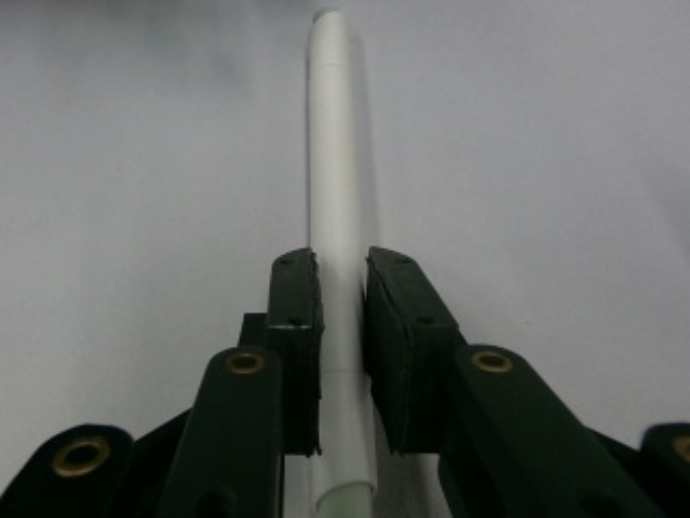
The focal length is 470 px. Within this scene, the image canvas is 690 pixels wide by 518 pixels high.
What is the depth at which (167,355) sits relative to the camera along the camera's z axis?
0.108 m

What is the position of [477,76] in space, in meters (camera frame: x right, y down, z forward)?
(0.041, -0.058, 0.152)

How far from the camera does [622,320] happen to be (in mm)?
115

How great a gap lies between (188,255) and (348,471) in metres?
0.070

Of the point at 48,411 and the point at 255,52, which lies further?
the point at 255,52

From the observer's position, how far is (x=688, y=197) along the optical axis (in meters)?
0.131

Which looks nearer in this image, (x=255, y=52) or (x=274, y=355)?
(x=274, y=355)

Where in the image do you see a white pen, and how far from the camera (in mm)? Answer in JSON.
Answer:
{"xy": [335, 162], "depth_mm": 131}

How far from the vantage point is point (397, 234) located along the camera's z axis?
0.124 metres

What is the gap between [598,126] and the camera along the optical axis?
0.468 ft

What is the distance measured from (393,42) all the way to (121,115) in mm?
93

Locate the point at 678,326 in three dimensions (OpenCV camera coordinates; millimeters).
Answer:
(76, 16, 114)

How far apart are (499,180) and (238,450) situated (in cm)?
10.7

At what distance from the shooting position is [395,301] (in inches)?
3.12

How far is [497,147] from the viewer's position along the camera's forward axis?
13.9cm

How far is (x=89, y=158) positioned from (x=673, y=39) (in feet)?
0.619

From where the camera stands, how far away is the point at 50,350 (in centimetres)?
10.7

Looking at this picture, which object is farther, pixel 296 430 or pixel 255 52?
pixel 255 52
